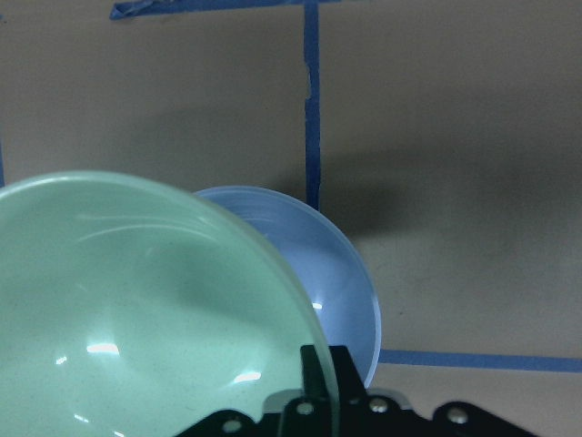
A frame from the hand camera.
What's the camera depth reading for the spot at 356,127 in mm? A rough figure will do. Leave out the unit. 276
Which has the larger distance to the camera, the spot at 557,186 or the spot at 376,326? spot at 557,186
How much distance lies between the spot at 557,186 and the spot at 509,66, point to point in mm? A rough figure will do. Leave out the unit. 80
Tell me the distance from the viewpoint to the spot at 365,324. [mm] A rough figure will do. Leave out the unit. 230
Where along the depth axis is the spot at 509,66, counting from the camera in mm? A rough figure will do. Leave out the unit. 259
